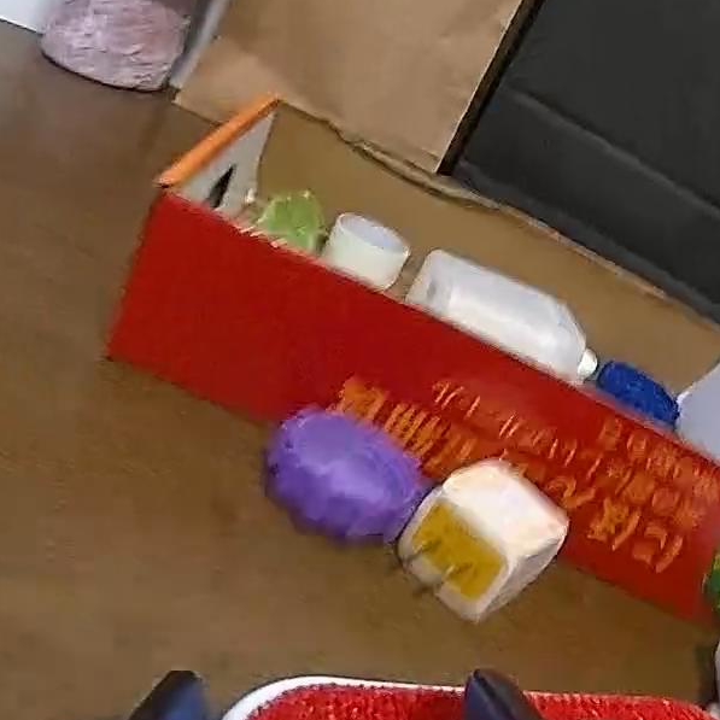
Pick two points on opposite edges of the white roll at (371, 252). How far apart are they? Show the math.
Physical size ≈ 4.3 cm
Edge pixels: (331, 233), (402, 267)
Size in the image = √((402 − 331)² + (267 − 233)²) = 79 px
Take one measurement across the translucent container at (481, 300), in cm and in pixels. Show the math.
Physical size ≈ 10.0 cm
Edge pixels: (419, 271), (591, 352)
Size in the image = √((591 − 419)² + (352 − 271)²) = 190 px
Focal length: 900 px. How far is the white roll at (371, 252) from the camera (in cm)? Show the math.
Distance from the camera = focal length × physical size / size in the image = 900 × 4.3 / 79 = 49.0 cm
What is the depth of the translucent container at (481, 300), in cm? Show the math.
Distance from the camera = focal length × physical size / size in the image = 900 × 10.0 / 190 = 47.4 cm
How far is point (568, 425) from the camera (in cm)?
32.1
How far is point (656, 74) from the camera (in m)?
0.554
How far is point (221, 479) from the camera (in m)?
0.302
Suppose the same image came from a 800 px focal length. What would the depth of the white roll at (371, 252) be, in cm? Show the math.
Distance from the camera = focal length × physical size / size in the image = 800 × 4.3 / 79 = 43.5 cm
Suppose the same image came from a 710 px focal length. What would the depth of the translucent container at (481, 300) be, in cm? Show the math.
Distance from the camera = focal length × physical size / size in the image = 710 × 10.0 / 190 = 37.4 cm
